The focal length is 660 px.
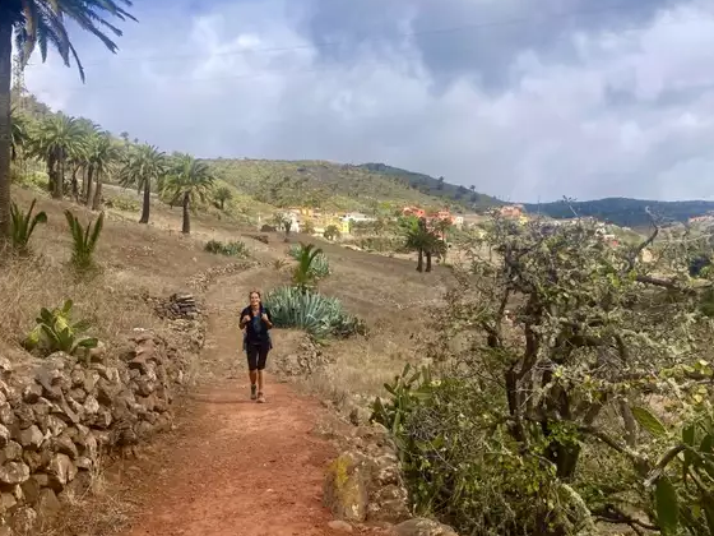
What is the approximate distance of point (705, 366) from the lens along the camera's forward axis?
4313mm

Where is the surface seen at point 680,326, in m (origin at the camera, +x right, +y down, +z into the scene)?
(2.92, 0.52, 6.08)

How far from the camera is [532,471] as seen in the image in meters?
5.83

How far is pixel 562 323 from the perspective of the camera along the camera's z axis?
6.16 m

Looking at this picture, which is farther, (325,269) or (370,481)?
(325,269)

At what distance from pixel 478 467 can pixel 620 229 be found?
2702 mm

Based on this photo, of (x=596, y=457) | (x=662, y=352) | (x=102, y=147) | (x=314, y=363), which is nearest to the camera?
(x=662, y=352)

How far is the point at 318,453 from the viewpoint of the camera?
742cm

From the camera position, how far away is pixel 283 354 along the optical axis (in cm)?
1557

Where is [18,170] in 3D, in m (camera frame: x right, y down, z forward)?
(-25.11, -7.23, 48.67)

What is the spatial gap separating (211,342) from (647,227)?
12.0 metres

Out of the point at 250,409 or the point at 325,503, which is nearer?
the point at 325,503

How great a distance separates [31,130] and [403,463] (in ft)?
157

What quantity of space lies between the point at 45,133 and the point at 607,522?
156 ft

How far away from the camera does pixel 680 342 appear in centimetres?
586

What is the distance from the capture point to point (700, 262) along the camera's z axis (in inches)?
288

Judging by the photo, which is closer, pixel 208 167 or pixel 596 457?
pixel 596 457

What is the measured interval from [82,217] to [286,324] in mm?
24809

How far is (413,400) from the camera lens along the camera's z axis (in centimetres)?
821

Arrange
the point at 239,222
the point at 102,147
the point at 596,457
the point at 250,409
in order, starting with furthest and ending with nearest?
the point at 239,222, the point at 102,147, the point at 250,409, the point at 596,457

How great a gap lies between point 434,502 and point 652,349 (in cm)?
265

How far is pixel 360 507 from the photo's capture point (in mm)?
5869

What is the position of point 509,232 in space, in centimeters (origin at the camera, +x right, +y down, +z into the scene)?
(147, -34, 646)
